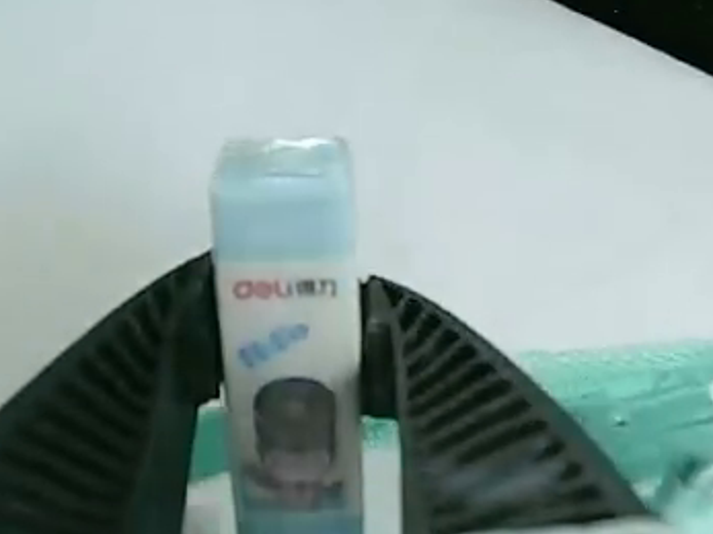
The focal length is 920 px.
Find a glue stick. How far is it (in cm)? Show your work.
Position in the image: (284, 194)
Endpoints: (225, 381), (358, 374)
Apparent span = sqrt((358 - 225)^2 + (381 - 374)^2) = 133 px
Physical span ≈ 1.8 cm
Depth = focal length * physical span / apparent span = 920 * 1.8 / 133 = 12.5 cm
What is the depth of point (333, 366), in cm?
12.8
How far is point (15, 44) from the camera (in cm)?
43.9
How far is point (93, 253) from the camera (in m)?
0.38
